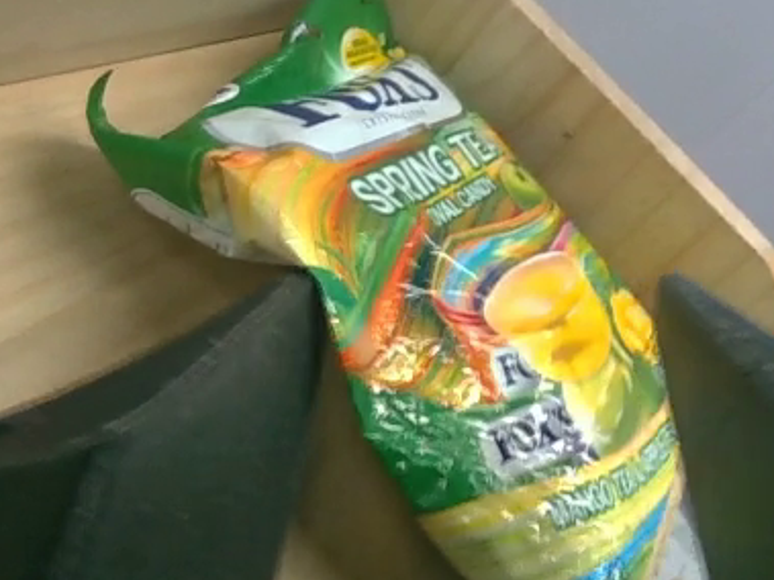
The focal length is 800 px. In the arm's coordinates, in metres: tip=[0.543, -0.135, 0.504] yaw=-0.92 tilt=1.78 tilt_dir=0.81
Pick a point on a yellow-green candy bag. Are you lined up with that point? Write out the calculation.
Yellow-green candy bag: pixel (470, 370)
Going straight down, the gripper lands at: (437, 339)
Error right in the picture: about 0.008 m
Error up in the picture: about -0.003 m
Picture right, in the arm's axes = (cos(yaw), sin(yaw)) = (cos(-0.92), sin(-0.92)) = (0.606, -0.796)
Picture up, in the arm's axes = (-sin(yaw), cos(yaw)) = (0.796, 0.606)
Move = error right * picture right + error up * picture up = 0.008 * (0.606, -0.796) + (-0.003) * (0.796, 0.606) = (0.002, -0.008) m
New position = tip + move = (0.543, -0.135) + (0.002, -0.008) = (0.545, -0.143) m
Length of the move = sqrt(0.002^2 + (-0.008)^2) = 0.008 m
Lined up (within 0.02 m)? 0.008 < 0.02, so yes
